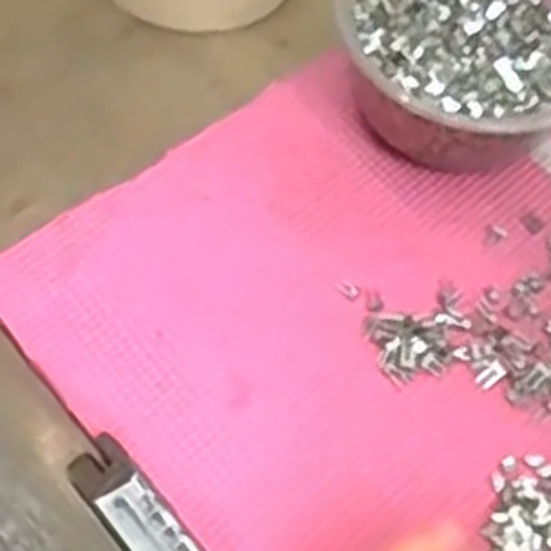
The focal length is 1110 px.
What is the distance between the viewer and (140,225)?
17.49 inches

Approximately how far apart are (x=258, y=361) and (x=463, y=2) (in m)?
0.180

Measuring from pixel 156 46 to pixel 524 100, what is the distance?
0.167 m

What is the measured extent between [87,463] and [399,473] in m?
0.111

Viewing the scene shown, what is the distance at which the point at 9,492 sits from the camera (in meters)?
0.394

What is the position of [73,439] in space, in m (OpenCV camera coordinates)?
(-0.074, 0.060, 0.406)

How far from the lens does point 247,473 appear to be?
0.395 meters

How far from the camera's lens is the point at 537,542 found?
392 millimetres

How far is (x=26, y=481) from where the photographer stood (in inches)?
15.60

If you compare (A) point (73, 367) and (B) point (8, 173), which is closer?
(A) point (73, 367)

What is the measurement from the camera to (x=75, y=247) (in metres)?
0.432

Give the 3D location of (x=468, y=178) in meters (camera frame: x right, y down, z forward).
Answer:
(0.080, -0.040, 0.466)

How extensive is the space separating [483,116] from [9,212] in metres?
0.192

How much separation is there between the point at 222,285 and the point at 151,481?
0.085 meters

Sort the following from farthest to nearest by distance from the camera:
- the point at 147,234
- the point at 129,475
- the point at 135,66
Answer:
the point at 135,66 > the point at 147,234 > the point at 129,475

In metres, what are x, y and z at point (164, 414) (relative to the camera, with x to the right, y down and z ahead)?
(-0.041, 0.051, 0.403)

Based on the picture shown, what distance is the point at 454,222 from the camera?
0.456m

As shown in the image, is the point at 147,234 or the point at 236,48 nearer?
the point at 147,234

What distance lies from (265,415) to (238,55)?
0.596ft

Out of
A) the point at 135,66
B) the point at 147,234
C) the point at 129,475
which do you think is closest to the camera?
the point at 129,475

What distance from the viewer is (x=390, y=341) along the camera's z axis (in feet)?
1.394

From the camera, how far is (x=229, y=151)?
1.539 ft

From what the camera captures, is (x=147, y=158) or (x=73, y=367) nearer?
(x=73, y=367)
